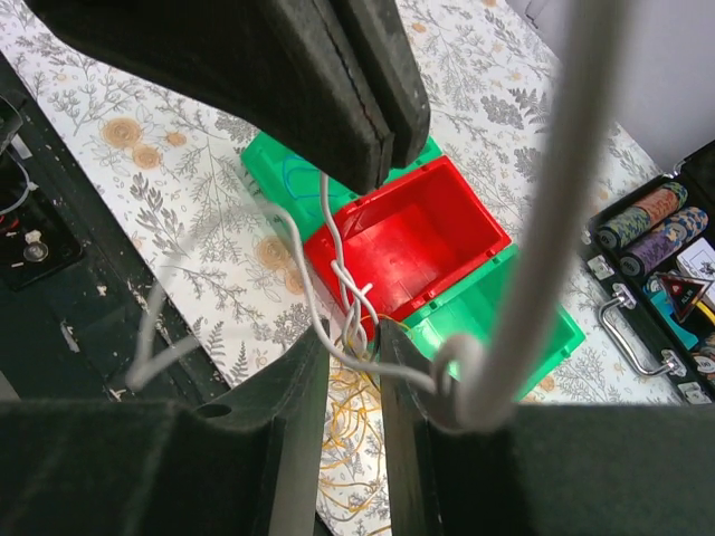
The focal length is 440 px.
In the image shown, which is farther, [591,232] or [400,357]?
[591,232]

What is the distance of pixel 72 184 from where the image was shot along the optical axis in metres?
0.45

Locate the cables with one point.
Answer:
(356,299)

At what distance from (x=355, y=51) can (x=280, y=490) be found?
65 mm

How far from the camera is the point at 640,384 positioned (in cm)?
52.9

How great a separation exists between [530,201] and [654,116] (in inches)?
10.81

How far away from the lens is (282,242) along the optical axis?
479 millimetres

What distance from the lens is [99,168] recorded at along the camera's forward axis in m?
0.46

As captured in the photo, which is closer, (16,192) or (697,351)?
(16,192)

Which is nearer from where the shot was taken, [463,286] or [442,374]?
[442,374]

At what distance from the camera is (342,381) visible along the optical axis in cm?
44.2

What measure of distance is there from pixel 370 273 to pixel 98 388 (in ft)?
0.93

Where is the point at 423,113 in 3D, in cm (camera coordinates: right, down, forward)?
(1.0, -2.4, 6.7)

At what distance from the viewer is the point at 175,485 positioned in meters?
0.04

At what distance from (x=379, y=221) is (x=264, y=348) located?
0.20 metres

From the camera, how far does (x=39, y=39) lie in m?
0.49

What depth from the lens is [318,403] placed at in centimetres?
11.6

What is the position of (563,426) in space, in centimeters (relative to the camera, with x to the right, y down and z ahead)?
(1.5, 1.2, 3.3)
